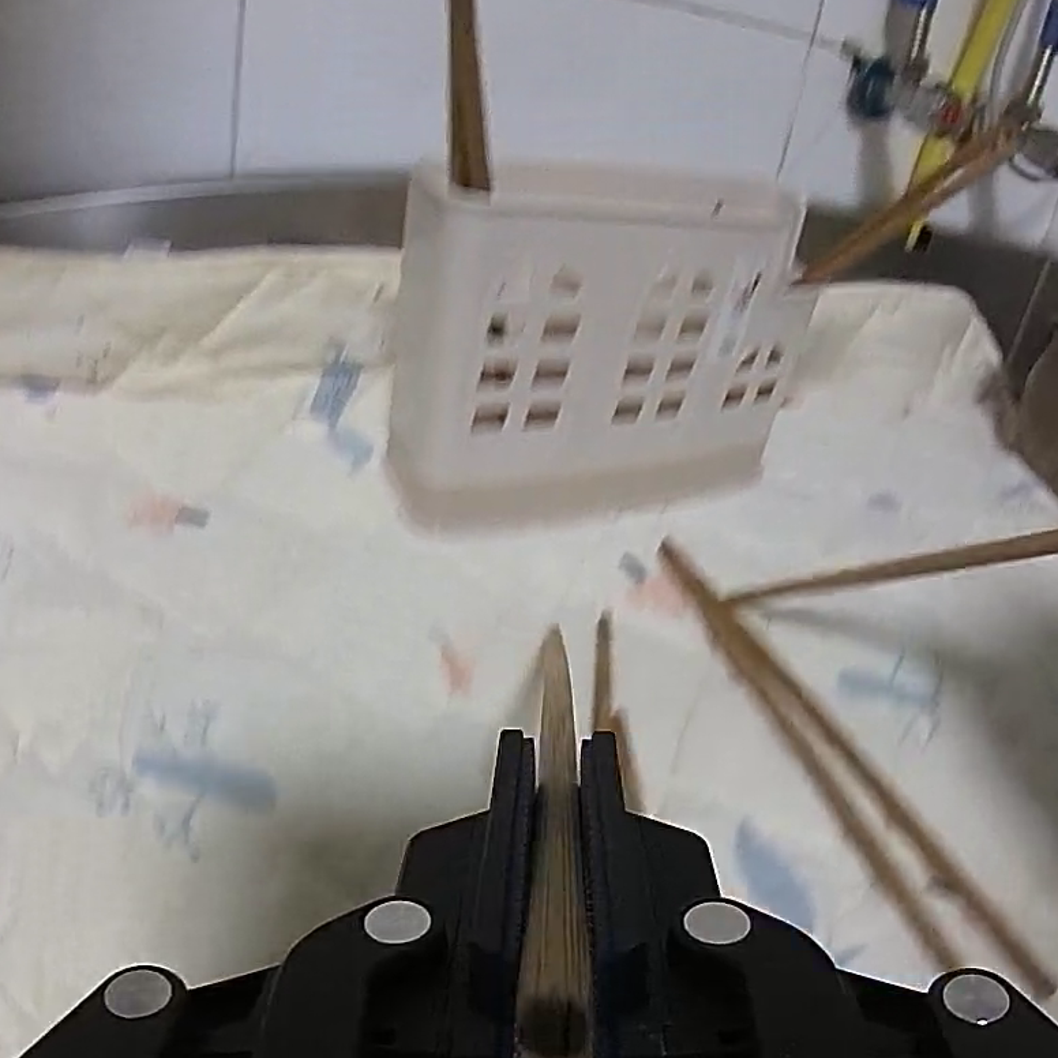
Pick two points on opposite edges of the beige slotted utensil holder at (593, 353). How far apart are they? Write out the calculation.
Physical size ≈ 15.4 cm
Edge pixels: (597, 508), (610, 166)
Size in the image = sqrt((610 - 597)^2 + (508 - 166)^2) = 342 px
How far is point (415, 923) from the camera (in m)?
0.074
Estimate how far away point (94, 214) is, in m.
0.319
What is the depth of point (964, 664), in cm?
33.9
